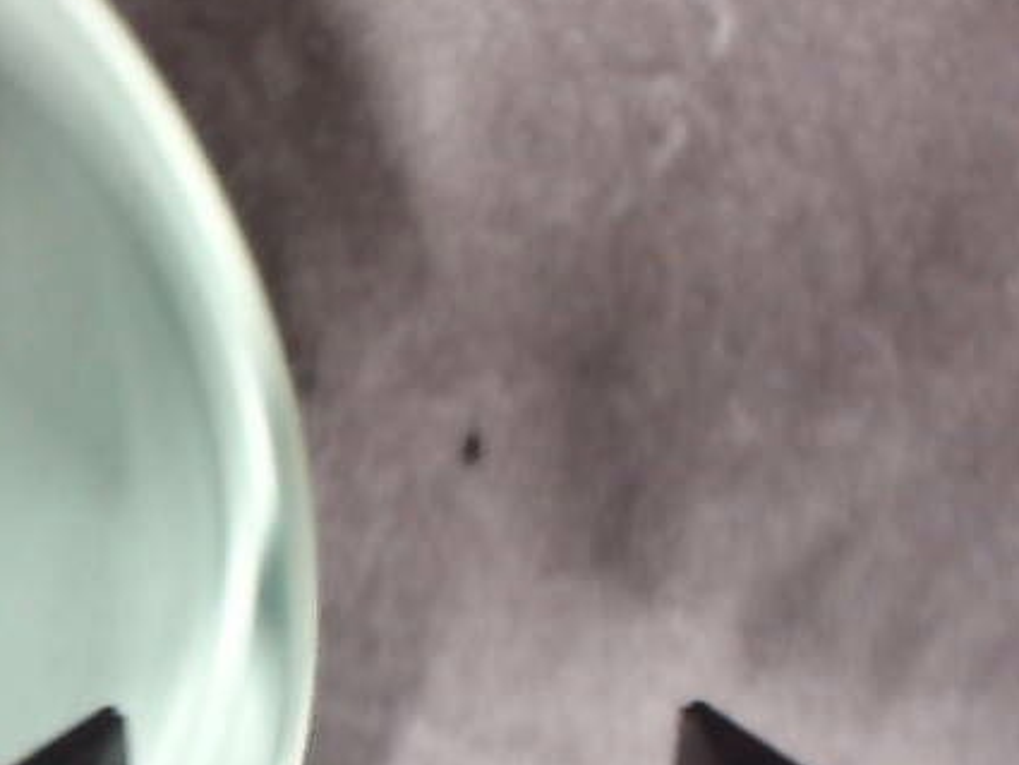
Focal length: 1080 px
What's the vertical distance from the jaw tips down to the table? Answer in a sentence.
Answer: The tool tip's height over the table is 23 millimetres.
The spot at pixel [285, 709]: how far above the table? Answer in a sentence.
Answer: Measured up from the table, the spot at pixel [285, 709] is at 25 millimetres.
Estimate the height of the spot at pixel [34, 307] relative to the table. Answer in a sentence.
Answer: Measured up from the table, the spot at pixel [34, 307] is at 0 millimetres.
